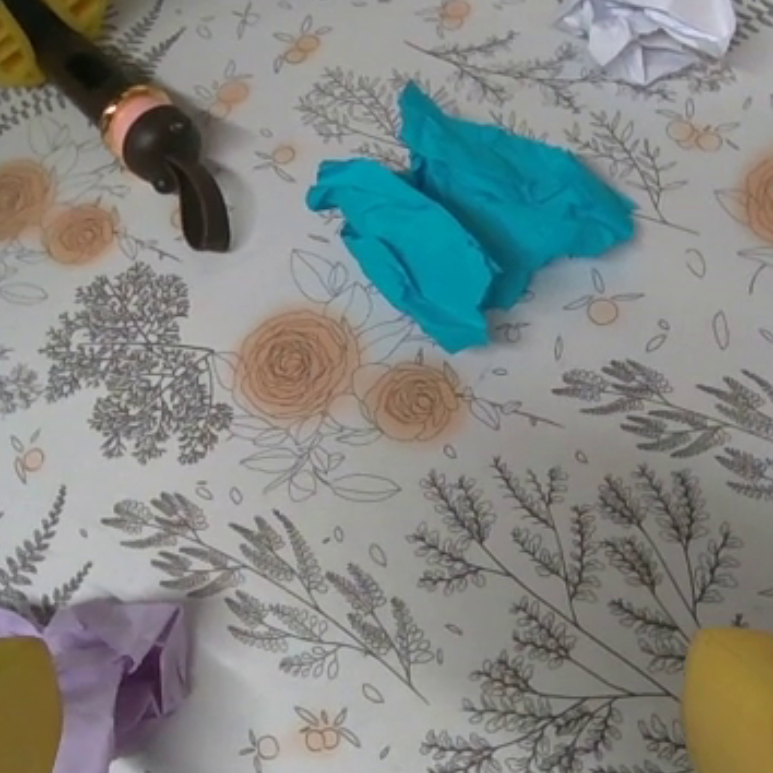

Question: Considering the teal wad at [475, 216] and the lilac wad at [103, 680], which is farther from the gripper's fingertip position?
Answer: the teal wad

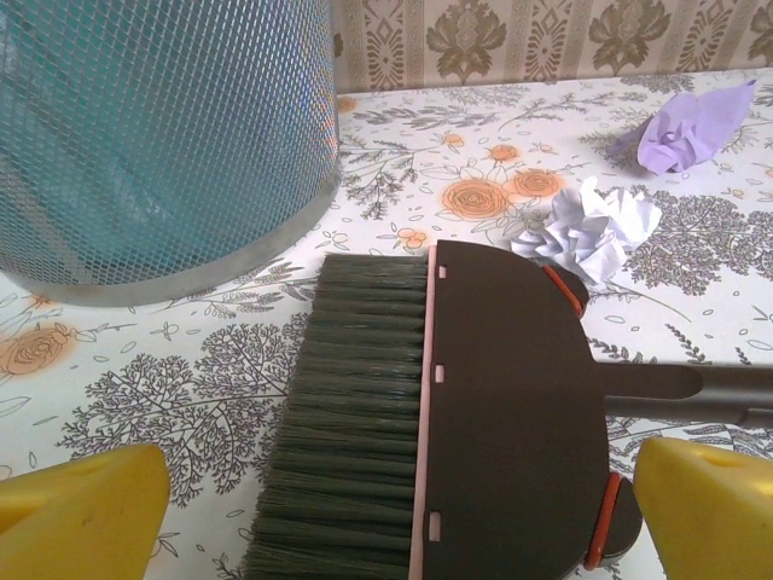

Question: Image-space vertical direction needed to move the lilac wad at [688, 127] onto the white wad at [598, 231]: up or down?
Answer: down

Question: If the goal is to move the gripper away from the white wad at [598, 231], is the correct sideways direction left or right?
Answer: left

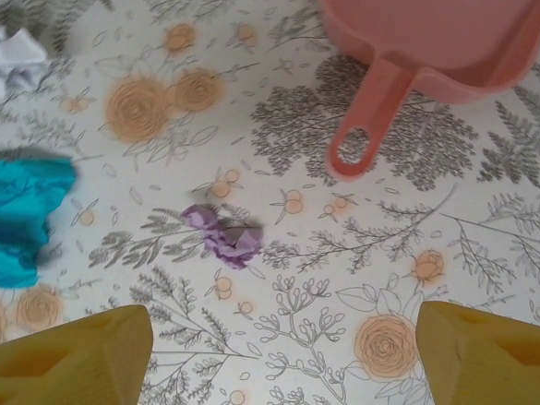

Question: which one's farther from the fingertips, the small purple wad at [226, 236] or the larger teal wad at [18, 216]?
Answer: the larger teal wad

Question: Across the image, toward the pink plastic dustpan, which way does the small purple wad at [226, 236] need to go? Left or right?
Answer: right

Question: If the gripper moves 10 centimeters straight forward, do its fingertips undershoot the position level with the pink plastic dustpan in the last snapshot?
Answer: yes

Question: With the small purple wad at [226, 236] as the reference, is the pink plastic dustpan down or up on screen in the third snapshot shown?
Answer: up

